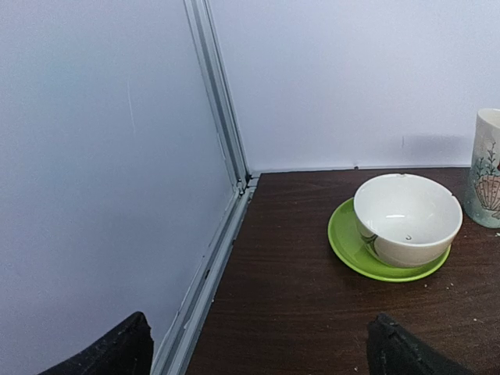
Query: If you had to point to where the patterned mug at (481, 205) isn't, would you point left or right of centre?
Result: left
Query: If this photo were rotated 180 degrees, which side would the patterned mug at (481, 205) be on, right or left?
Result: left
